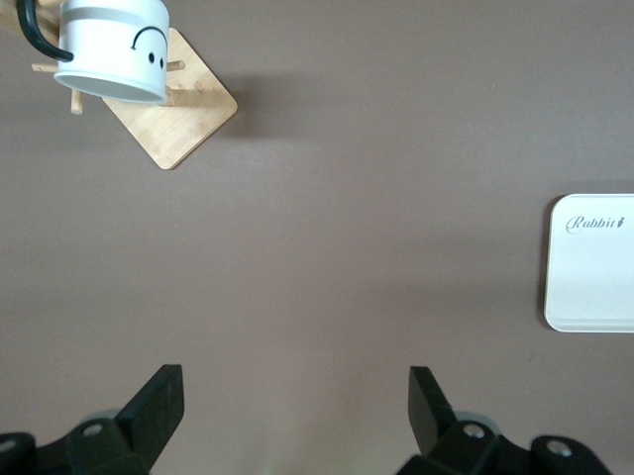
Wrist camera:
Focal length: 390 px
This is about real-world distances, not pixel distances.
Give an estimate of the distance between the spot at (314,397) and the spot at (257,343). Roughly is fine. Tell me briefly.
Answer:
Somewhere around 14 cm.
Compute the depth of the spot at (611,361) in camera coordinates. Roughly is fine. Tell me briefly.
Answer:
63 cm or so.
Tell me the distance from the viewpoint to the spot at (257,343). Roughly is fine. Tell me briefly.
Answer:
About 65 cm.
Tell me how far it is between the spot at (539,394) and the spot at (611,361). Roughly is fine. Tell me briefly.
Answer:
Around 13 cm, point to point.
